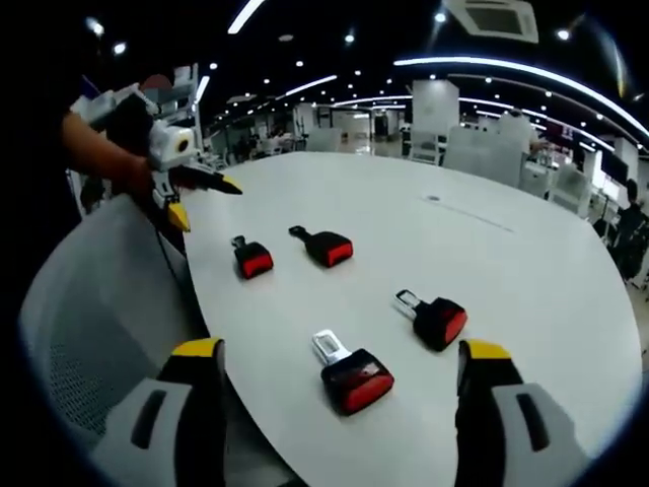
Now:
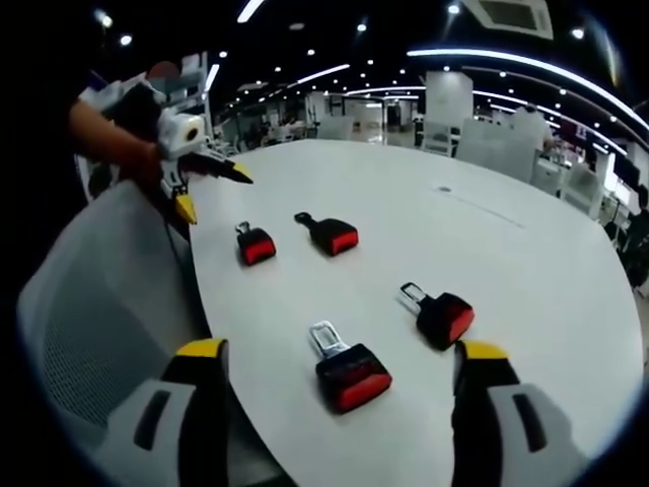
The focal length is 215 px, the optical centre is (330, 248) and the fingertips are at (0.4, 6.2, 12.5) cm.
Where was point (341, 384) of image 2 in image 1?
[346, 388]
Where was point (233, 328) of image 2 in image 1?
[235, 339]
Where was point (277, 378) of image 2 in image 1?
[283, 386]
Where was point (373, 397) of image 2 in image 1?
[377, 398]
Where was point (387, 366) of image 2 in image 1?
[389, 369]
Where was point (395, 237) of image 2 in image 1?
[388, 247]
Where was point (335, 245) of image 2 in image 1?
[330, 256]
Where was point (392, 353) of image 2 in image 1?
[393, 357]
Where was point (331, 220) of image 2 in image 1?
[325, 233]
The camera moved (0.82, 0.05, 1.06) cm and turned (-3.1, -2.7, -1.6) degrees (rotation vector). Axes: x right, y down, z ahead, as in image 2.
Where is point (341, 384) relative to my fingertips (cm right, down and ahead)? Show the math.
Same point in image 1: (346, 388)
Lens distortion: large, but it mostly cancels out here
Corrected for the turn = (346, 388) rotated by (3.1, 2.7, 1.6) degrees = (352, 373)
Disparity in x = 352 - 341 = 11 px
Pixels from centre = 352 - 330 = 22 px
Depth = (focal length * move right - pixels from centre * move ahead) / disparity = (215 * 0.82 - 22 * 1.06) / 11 = (176.3 - 23.32) / 11 = 152.98 / 11 = 13.9 cm
Right of the camera ~ 0.8 cm
Down from the camera ~ 10.3 cm
From the fingertips = (right, down, depth) - fingertips = (0.8, 10.3, 13.9) - (0.4, 6.2, 12.5) = (0.4, 4.1, 1.4) cm
Between the fingers? no
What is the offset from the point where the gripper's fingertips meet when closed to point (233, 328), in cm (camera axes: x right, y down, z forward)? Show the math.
Same point in image 1: (235, 339)
Lens distortion: too large to triangulate
Depth ~ 20.8 cm
Right of the camera ~ -10.7 cm
Down from the camera ~ 8.7 cm
From the fingertips = (right, down, depth) - fingertips = (-10.7, 8.7, 20.8) - (0.4, 6.2, 12.5) = (-11.1, 2.5, 8.3) cm
Between the fingers? no
